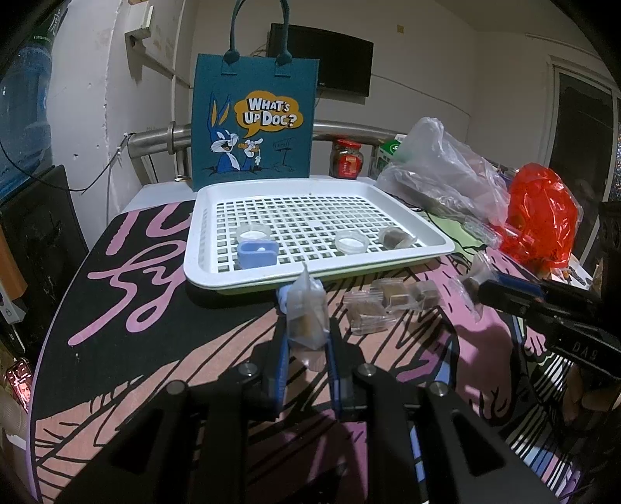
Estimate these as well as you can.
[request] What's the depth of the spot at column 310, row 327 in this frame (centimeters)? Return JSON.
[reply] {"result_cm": 9.5}
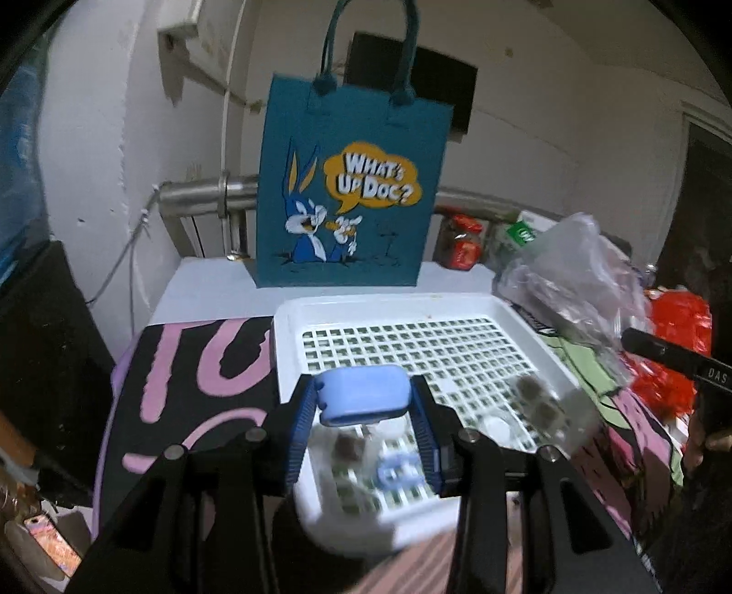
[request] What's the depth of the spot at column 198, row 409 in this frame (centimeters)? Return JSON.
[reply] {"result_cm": 21.1}
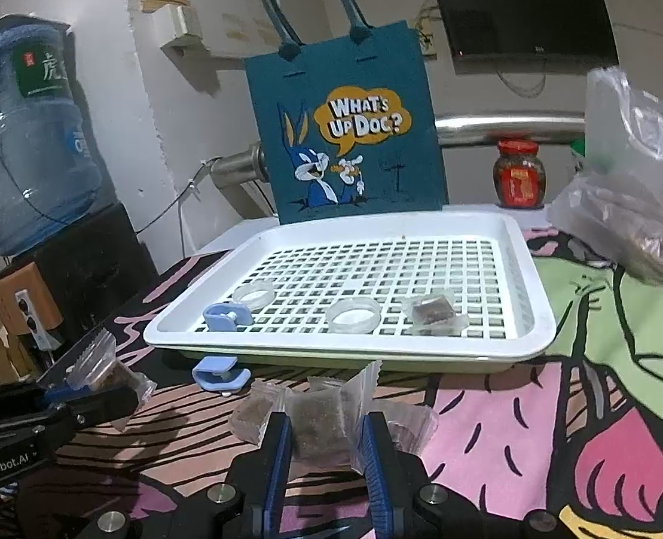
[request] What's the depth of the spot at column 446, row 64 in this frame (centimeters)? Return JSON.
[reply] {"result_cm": 136.7}
